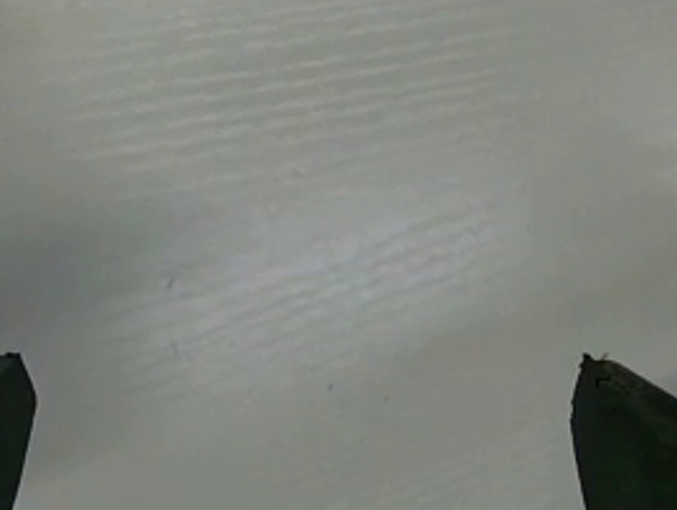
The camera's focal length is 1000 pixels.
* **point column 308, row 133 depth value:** 0.232 metres
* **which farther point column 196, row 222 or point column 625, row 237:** Point column 625, row 237
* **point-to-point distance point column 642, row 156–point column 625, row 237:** 0.024 metres
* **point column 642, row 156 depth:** 0.283 metres
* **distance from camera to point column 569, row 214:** 0.277 metres
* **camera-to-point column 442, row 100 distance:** 0.246 metres
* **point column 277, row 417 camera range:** 0.254 metres
